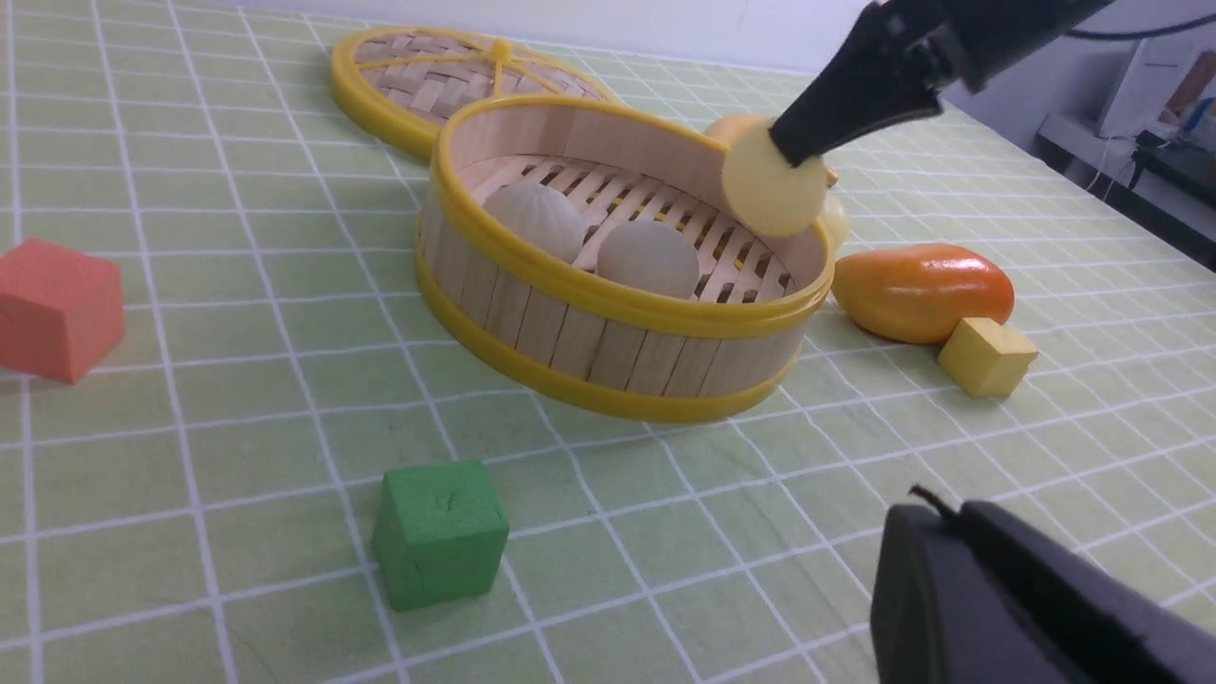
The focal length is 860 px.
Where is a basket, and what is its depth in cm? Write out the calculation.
Location: (635, 354)
Edges: (428, 197), (803, 326)
Span in the image = √((803 - 428)² + (326 - 197)²) = 397 px
True span ≈ 19.1 cm
Depth = focal length × true span / span in the image = 860 × 19.1 / 397 = 41.4 cm
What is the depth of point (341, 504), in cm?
31.4
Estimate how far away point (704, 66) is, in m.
0.90
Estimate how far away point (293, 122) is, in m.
0.53
